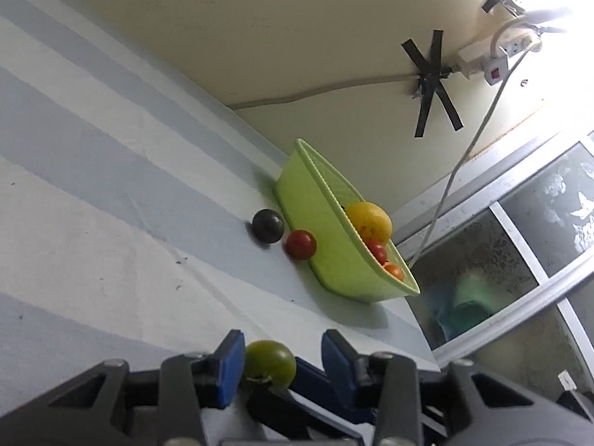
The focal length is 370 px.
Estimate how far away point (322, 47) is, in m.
0.435
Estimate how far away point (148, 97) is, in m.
0.267
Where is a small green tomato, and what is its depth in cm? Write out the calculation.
Location: (269, 363)
Opposite edges: (262, 386), (277, 341)
Span in pixels = √((277 − 262)² + (386 − 341)²) = 47 px
Real span ≈ 2.2 cm
Distance = focal length × real span / span in pixels = 370 × 2.2 / 47 = 17.3 cm
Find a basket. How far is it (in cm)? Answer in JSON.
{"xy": [320, 222], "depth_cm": 32.1}
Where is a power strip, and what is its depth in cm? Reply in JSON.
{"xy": [495, 56], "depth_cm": 41.3}
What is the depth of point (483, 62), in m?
0.442
